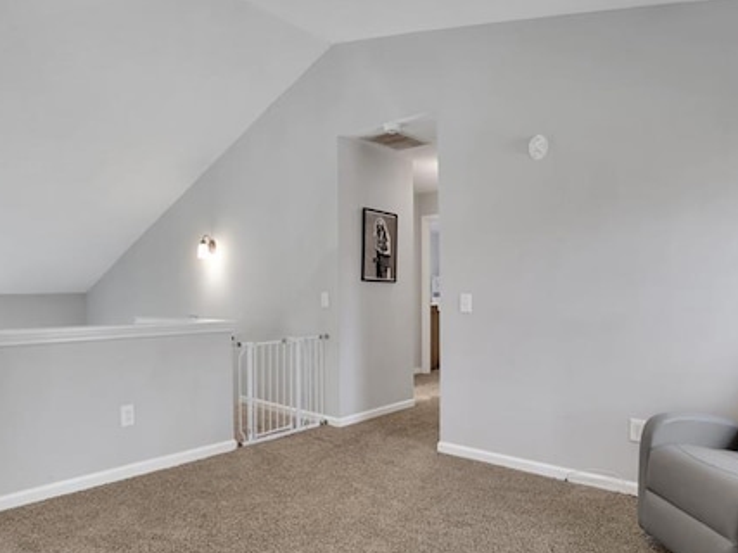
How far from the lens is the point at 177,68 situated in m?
4.23

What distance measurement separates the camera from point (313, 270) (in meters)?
4.77

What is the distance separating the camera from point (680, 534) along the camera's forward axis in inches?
88.4

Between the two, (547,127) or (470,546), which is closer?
(470,546)

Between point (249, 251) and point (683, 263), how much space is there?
11.6ft

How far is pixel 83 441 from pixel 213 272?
8.71 feet

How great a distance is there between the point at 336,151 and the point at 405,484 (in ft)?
8.61

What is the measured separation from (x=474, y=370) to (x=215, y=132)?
124 inches

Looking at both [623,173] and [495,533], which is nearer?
[495,533]

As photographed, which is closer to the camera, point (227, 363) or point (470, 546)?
point (470, 546)

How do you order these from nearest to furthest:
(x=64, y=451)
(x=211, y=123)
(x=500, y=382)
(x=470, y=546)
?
(x=470, y=546), (x=64, y=451), (x=500, y=382), (x=211, y=123)

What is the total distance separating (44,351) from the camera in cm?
299

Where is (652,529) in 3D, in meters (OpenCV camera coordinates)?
(1.19, 1.07, 2.43)

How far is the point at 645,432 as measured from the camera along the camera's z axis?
8.51 ft

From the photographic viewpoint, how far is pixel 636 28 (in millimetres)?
3180

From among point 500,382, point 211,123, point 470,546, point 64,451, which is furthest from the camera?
point 211,123

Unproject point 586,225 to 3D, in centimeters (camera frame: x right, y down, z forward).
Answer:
(123, -28, 331)

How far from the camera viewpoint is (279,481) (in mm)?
3296

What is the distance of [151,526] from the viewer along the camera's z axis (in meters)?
2.65

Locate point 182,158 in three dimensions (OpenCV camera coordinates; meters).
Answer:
(-1.73, -1.09, 5.31)

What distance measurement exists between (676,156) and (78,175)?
4.39 metres

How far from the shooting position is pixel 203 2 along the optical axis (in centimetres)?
372

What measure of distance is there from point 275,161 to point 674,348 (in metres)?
3.45
